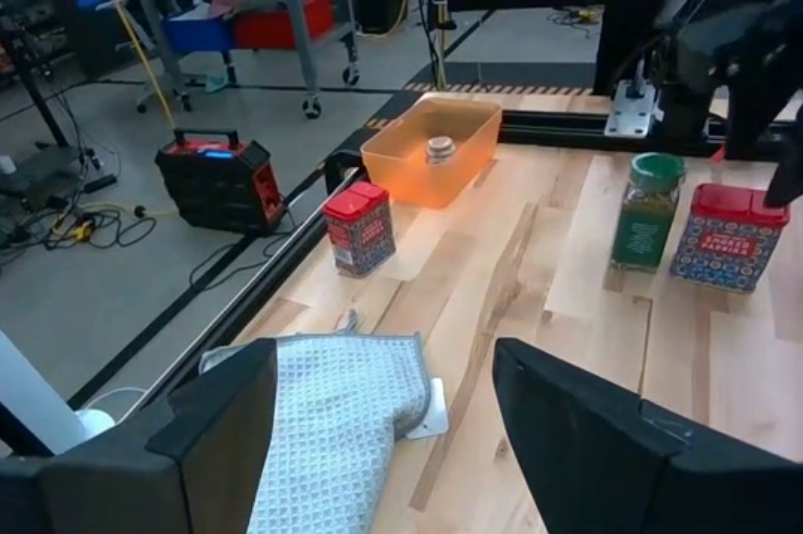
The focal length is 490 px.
### How much does the green-capped jar measure along its longest side? Round it. Don't use digits.
Four inches

### how far is the green-capped jar at (658, 170) from the pale grey cloth at (354, 396) in real life
Round it. Don't use digits.
Thirteen inches

### Let me know the depth of the pale grey cloth at (354, 396). Round it. Don't use digits.
Fifteen inches

